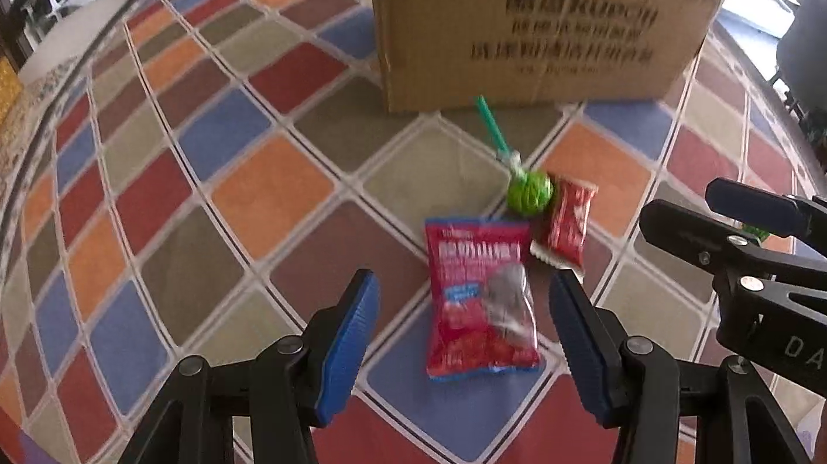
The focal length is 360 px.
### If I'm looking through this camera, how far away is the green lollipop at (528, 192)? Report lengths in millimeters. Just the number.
188

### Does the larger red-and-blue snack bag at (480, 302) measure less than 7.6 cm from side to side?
Yes.

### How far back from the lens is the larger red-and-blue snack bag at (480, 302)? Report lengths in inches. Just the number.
6.3

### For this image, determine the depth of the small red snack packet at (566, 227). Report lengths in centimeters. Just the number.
18.2

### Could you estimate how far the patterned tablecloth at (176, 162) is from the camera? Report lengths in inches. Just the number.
8.0

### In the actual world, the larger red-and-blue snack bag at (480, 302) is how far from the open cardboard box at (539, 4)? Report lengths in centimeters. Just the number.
15.5

